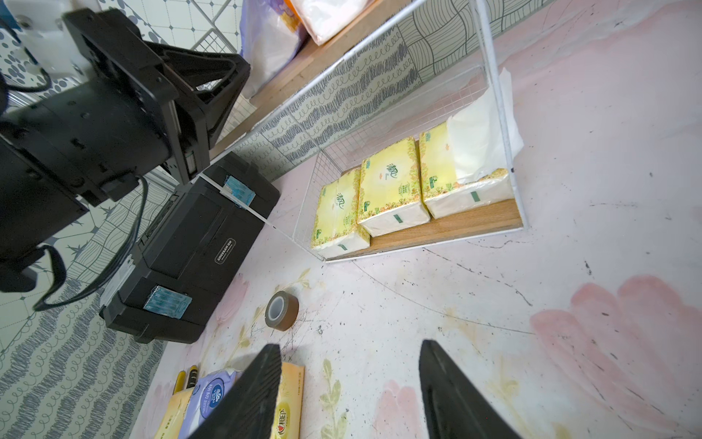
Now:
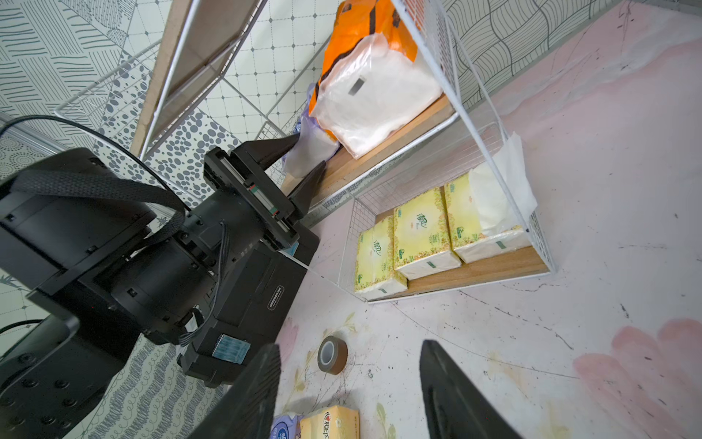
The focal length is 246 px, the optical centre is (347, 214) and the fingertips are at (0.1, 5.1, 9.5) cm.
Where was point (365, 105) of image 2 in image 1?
out of view
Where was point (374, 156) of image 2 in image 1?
[344, 37]
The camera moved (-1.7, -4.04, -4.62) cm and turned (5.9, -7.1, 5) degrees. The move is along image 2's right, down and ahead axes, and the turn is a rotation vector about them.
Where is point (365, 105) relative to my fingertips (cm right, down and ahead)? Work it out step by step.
In image 1: out of view, so can't triangulate
Estimated depth: about 17.8 cm
Right of the camera: about 1.3 cm
Down from the camera: about -7.4 cm
Offset = (right, down, depth) - fingertips = (1.3, -7.4, 17.8) - (0.1, 5.1, 9.5) = (1.2, -12.5, 8.3) cm
Between the fingers? no
